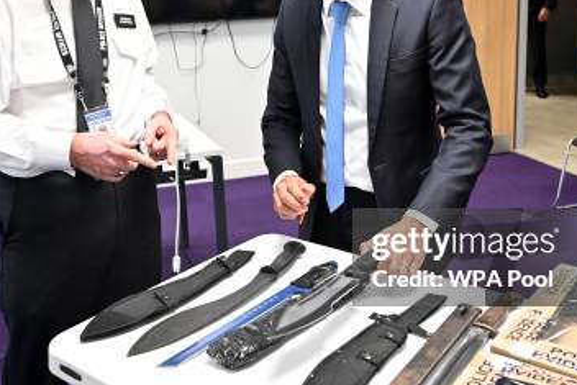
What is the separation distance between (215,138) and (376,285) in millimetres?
4044

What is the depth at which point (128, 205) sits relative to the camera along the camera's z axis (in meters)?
1.65

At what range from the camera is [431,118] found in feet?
5.43

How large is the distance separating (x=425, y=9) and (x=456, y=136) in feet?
0.93

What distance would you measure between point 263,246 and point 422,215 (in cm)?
37

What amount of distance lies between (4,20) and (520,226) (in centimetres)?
111

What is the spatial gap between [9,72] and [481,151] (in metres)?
1.01

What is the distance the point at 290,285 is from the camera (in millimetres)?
1369

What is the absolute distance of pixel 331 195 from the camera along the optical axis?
1676 mm

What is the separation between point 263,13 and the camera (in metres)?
5.07

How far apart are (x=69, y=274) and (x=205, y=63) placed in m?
3.69

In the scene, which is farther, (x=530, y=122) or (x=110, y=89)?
(x=530, y=122)

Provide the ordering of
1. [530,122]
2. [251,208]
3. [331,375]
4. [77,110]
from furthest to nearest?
[530,122], [251,208], [77,110], [331,375]

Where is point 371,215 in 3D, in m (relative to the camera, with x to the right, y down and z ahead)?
(0.16, 0.04, 1.41)

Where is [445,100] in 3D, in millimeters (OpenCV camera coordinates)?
(333, -196, 1542)

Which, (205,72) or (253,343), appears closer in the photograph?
(253,343)

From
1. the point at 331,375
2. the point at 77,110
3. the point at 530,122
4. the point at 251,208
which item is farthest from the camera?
the point at 530,122

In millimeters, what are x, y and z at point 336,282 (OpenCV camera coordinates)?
(89, 167, 1362)

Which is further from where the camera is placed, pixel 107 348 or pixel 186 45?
pixel 186 45

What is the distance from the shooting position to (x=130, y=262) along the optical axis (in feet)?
5.53

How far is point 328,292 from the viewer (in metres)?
1.32

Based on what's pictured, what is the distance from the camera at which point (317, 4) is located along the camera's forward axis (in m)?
1.65

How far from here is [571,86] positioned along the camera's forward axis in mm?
8753
